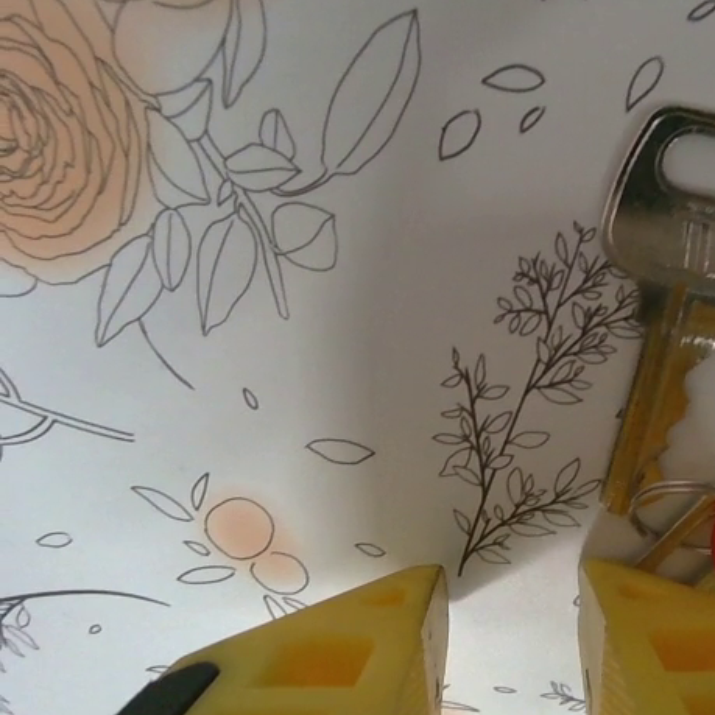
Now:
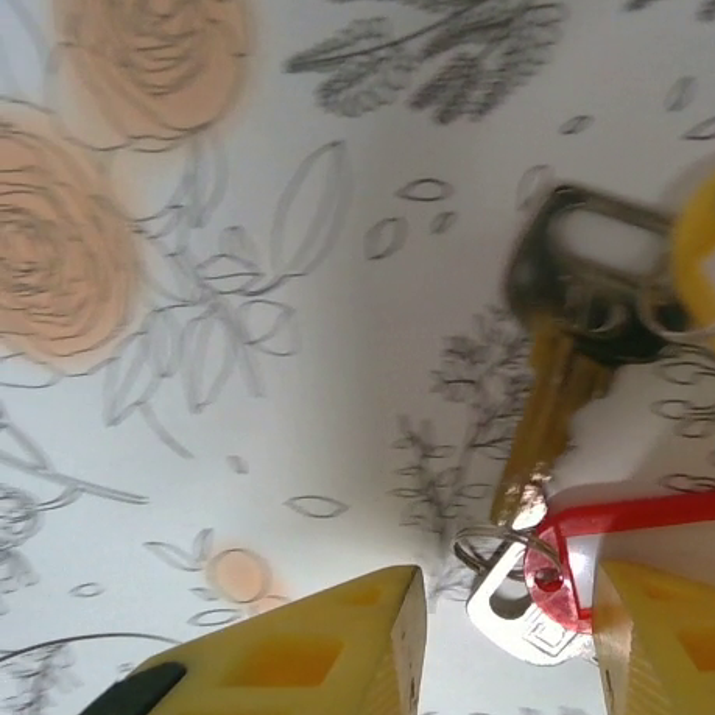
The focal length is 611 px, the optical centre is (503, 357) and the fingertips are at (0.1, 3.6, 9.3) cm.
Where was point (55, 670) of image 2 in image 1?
[8, 630]
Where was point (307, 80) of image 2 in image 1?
out of view
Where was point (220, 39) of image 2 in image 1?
out of view
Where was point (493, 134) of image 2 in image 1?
[603, 13]
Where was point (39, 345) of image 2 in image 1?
[16, 244]
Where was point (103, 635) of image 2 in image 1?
[69, 592]
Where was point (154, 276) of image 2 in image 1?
[169, 166]
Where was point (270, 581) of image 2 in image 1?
[276, 536]
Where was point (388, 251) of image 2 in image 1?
[463, 151]
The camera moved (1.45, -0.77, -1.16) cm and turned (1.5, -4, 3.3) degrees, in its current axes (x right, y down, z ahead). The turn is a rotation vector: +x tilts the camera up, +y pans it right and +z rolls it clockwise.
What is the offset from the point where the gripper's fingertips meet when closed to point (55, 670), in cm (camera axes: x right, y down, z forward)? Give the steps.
Same point in image 1: (8, 630)
Lens distortion: small
Without the rotation = (8, 630) rotated by (-1.5, 4, -3.3) degrees = (85, 661)
Disparity in x = 85 - 55 = 30 px
Pixels from centre = 85 - 503 = -418 px
Depth = (focal length * move right - pixels from centre * move ahead) / disparity = (611 * 1.45 - (-418) * (-1.16)) / 30 = (885.95 - 484.88) / 30 = 401.07 / 30 = 13.4 cm
Right of the camera ~ -10.0 cm
Down from the camera ~ 7.0 cm
Offset = (right, down, depth) - fingertips = (-10.0, 7.0, 13.4) - (0.1, 3.6, 9.3) = (-10.1, 3.4, 4.1) cm
Between the fingers? no
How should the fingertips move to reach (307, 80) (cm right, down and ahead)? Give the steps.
Same point in image 1: out of view, so can't triangulate
Depth ~ 7.8 cm
Right of the camera = (x - centre x) * depth / focal length = (307 - 503) * 7.8 / 611 = -2.5 cm
Down from the camera = (y - centre y) * depth / focal length = (80 - 357) * 7.8 / 611 = -3.5 cm
Offset = (right, down, depth) - fingertips = (-2.5, -3.5, 7.8) - (0.1, 3.6, 9.3) = (-2.6, -7.1, -1.5) cm
Between the fingers? no
